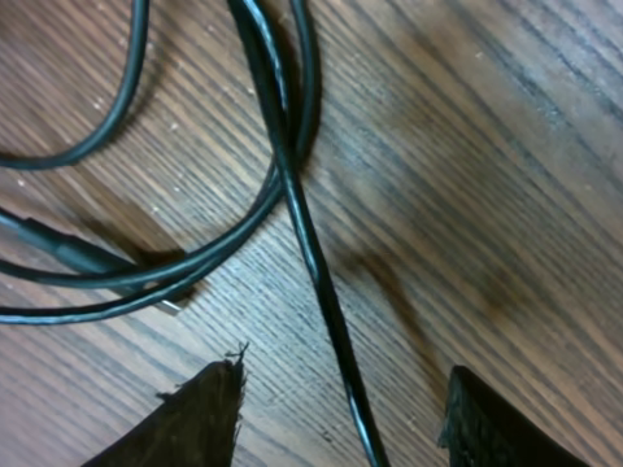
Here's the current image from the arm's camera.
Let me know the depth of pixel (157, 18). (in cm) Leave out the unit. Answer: 12
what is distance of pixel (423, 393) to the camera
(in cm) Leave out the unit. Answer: 13
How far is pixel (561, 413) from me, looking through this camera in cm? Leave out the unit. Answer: 11
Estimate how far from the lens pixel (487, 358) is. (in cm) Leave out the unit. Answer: 12
